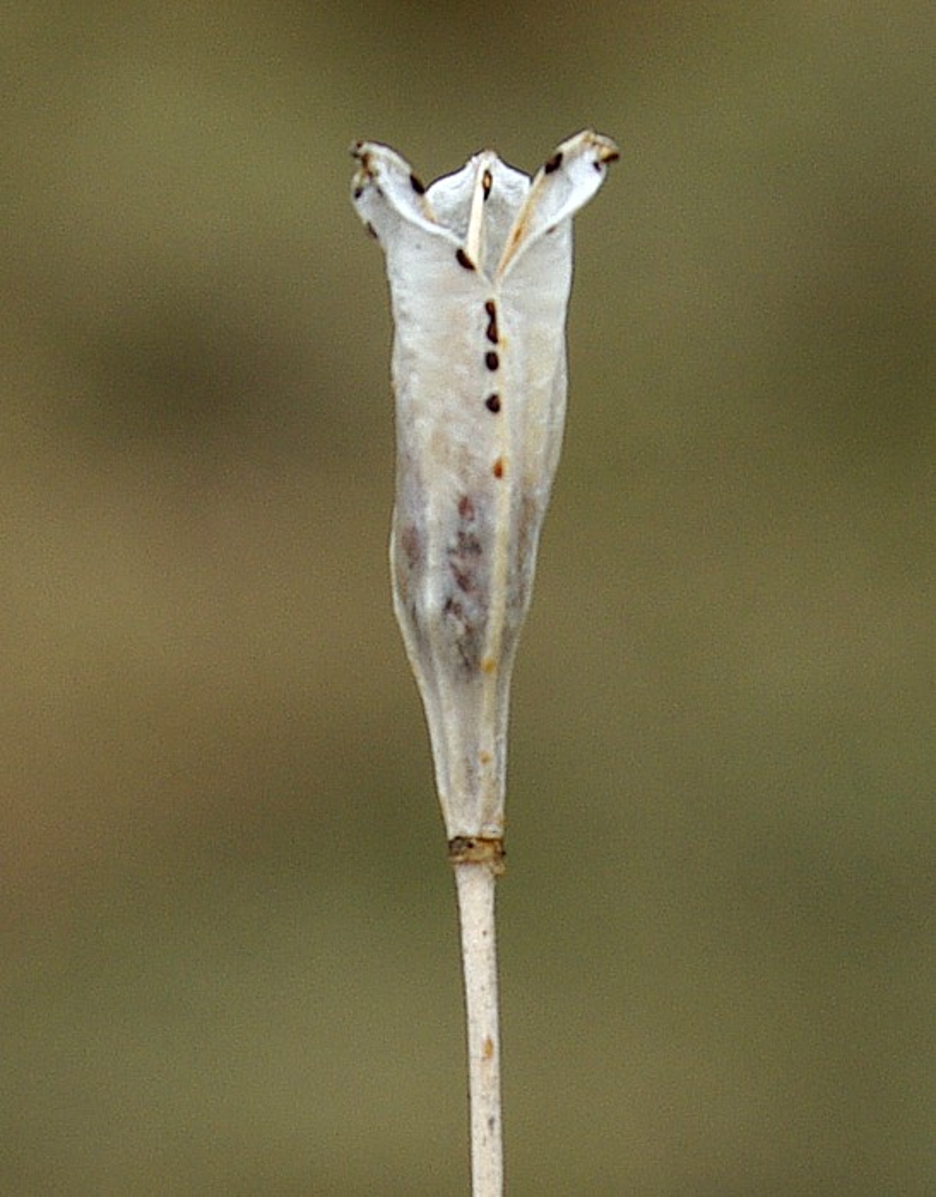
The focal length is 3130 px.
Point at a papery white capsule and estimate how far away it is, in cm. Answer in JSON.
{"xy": [476, 435], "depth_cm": 9.7}
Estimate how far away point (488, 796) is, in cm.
9.8
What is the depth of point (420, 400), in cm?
9.7
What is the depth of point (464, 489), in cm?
9.7
